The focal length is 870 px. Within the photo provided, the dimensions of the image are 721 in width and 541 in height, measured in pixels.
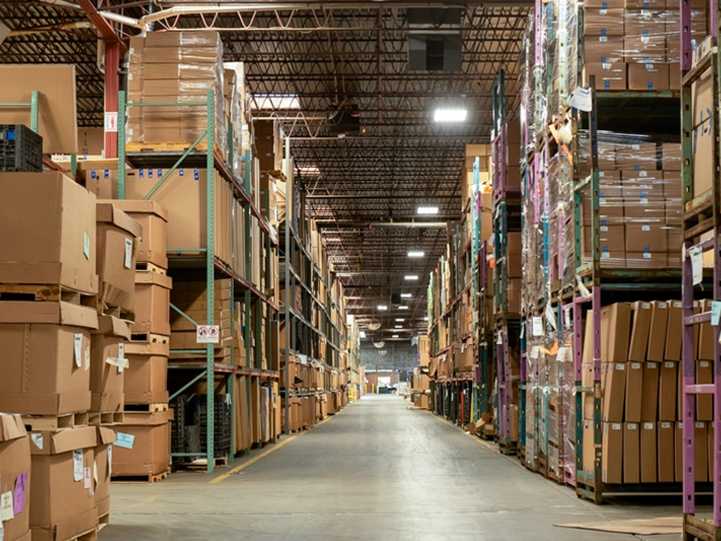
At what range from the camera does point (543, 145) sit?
9006 mm

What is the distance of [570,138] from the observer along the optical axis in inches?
304

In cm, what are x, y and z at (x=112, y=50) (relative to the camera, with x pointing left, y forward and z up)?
(489, 1731, 435)

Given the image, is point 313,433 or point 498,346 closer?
point 498,346

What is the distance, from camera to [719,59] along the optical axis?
4539mm

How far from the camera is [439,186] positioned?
32.5 meters

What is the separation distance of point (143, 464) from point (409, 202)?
26.8 metres

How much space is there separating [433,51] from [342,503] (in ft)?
43.0

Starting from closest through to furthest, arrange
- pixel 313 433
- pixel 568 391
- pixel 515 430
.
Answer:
pixel 568 391
pixel 515 430
pixel 313 433

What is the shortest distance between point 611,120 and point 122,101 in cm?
531

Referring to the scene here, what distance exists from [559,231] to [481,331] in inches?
261

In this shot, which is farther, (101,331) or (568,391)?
(568,391)

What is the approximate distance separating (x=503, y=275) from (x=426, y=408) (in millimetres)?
24635

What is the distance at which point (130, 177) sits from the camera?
998 centimetres

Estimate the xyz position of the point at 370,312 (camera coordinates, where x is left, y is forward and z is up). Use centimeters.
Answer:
(-77, 6525, -317)

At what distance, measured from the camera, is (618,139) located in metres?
7.48

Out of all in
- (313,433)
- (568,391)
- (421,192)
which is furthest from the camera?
(421,192)

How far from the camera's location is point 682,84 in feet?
16.9

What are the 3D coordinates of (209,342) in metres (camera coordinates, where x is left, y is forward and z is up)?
(1.65, 9.59, -0.79)

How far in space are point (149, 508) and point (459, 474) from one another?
12.5 feet

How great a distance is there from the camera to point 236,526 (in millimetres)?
6140

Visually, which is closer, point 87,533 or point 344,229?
point 87,533

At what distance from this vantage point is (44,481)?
15.7 feet
